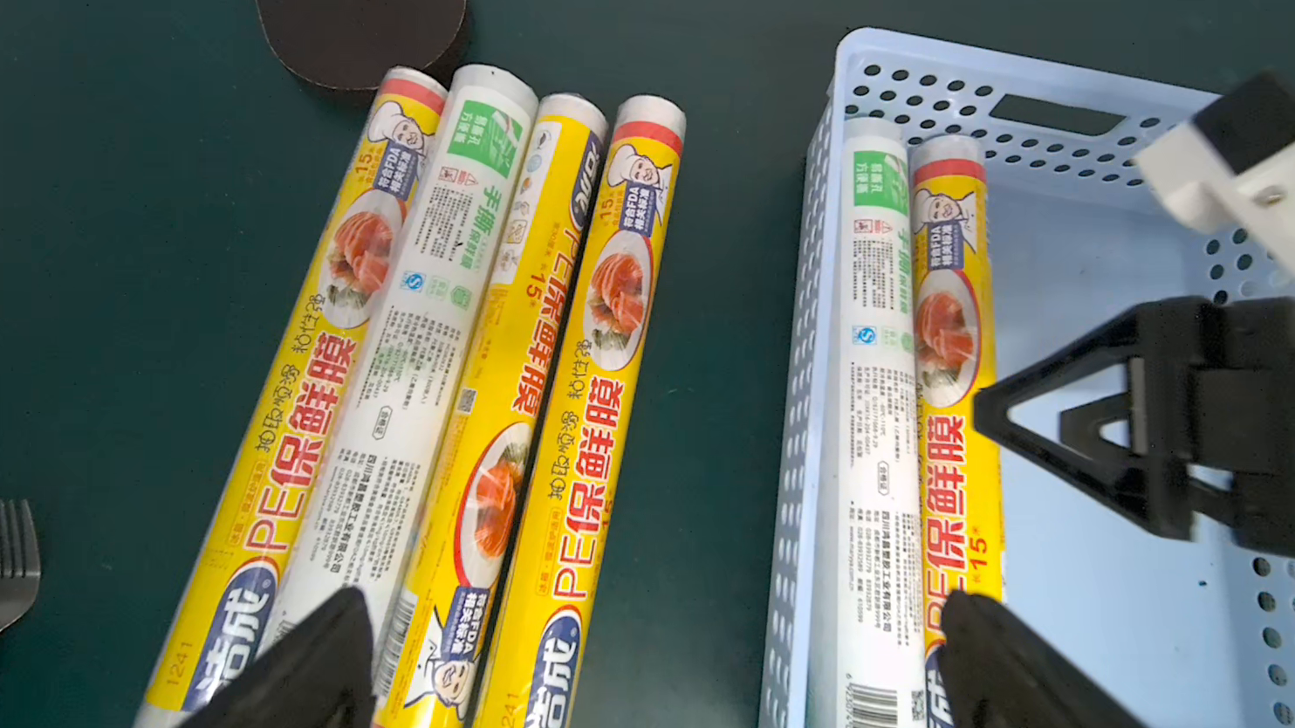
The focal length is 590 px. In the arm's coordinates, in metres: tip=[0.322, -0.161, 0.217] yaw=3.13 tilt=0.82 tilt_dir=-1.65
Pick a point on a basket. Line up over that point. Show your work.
Basket: pixel (1281, 666)
Where the gripper would land: (638, 559)
Offset right in the picture ≈ 0.298 m
Offset up in the picture ≈ -0.045 m
Picture right, in the arm's axes = (cos(yaw), sin(yaw)) = (cos(3.13), sin(3.13)) = (-1.000, 0.012)
Picture up, in the arm's axes = (-sin(yaw), cos(yaw)) = (-0.012, -1.000)
Move = offset right · picture right + offset up · picture up = 0.298 · (-1.000, 0.012) + (-0.045) · (-0.012, -1.000) = (-0.297, 0.049) m
Target = tip + move = (0.322, -0.161) + (-0.297, 0.049) = (0.025, -0.112) m
Distance to move = √((-0.297)² + 0.049²) = 0.301 m
Already lined up (within 0.02 m)? 0.301 ≥ 0.02, so no
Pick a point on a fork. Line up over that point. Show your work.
Fork: pixel (13, 546)
Where the gripper would land: (638, 559)
Offset right in the picture ≈ -0.291 m
Offset up in the picture ≈ 0.006 m
Picture right, in the arm's axes = (cos(yaw), sin(yaw)) = (cos(3.13), sin(3.13)) = (-1.000, 0.012)
Picture up, in the arm's axes = (-sin(yaw), cos(yaw)) = (-0.012, -1.000)
Move = offset right · picture right + offset up · picture up = -0.291 · (-1.000, 0.012) + 0.006 · (-0.012, -1.000) = (0.291, -0.009) m
Target = tip + move = (0.322, -0.161) + (0.291, -0.009) = (0.613, -0.170) m
Distance to move = √(0.291² + (-0.009)²) = 0.291 m
Already lined up (within 0.02 m)? 0.291 ≥ 0.02, so no
